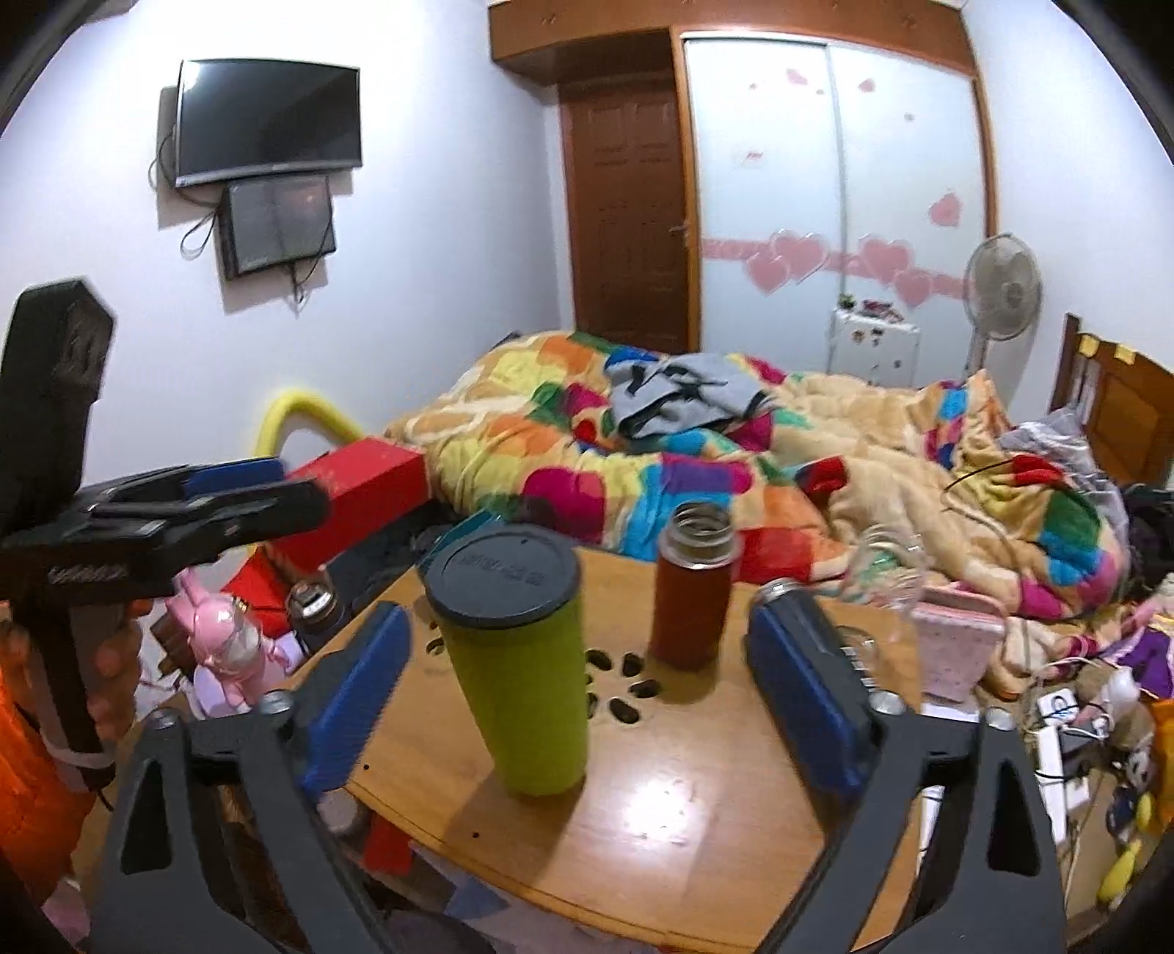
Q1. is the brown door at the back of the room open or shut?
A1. the brown door is shut.

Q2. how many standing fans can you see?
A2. there is one standing fan.

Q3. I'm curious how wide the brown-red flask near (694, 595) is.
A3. about 5.5 cm

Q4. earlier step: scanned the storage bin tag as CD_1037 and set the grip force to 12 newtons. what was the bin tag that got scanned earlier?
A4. the bin tag was CD_1037.

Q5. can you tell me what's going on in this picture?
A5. a gripper is held over a small wooden table with a green tumbler and a brown-red flask on it, in a cluttered bedroom with a colourful blanket on the bed.

